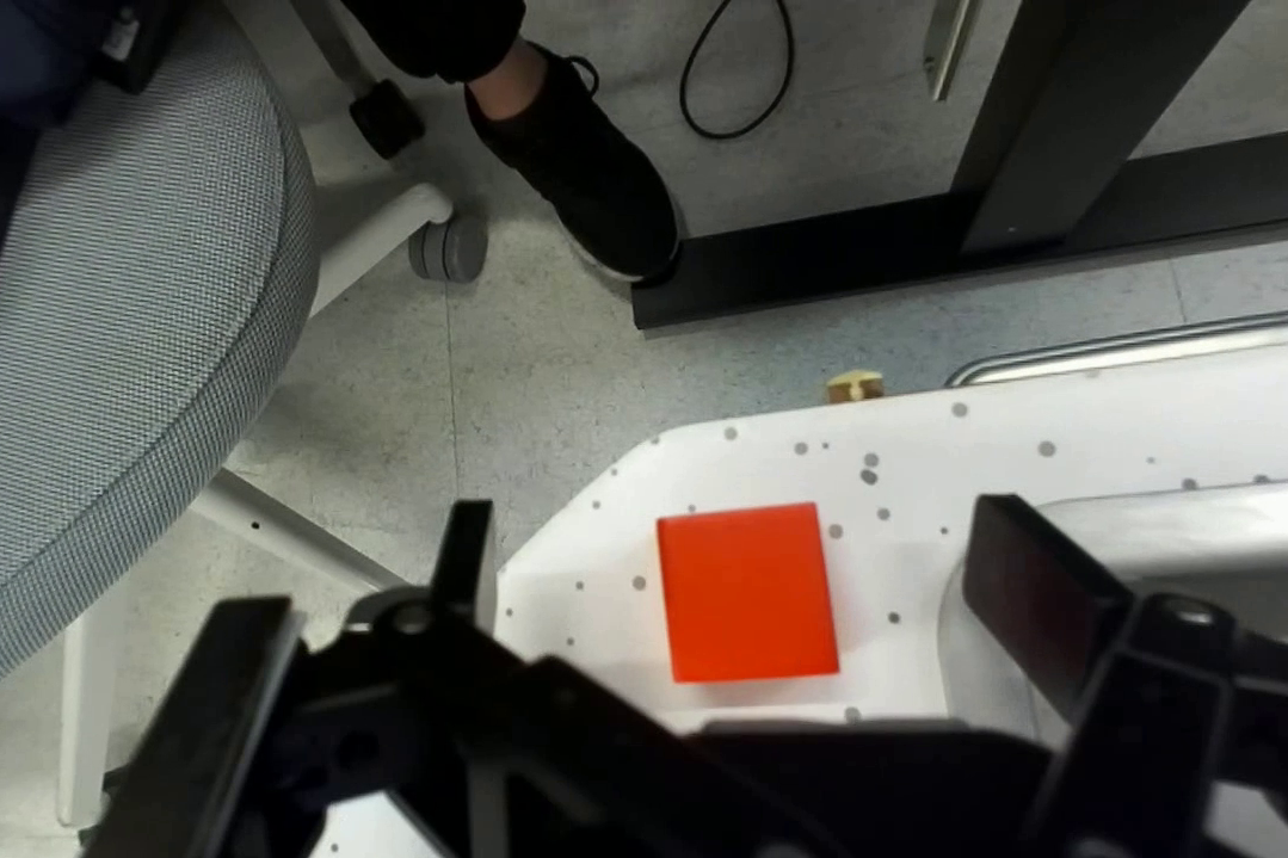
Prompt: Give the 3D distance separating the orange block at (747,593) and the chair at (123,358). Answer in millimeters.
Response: It's about 299 millimeters.

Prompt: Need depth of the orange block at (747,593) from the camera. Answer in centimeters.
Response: The camera is 16.1 centimeters from the orange block at (747,593).

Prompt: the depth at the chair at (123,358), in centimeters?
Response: It's about 35.7 centimeters away.

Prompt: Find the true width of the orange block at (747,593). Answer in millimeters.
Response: About 30 millimeters, judging by the image.

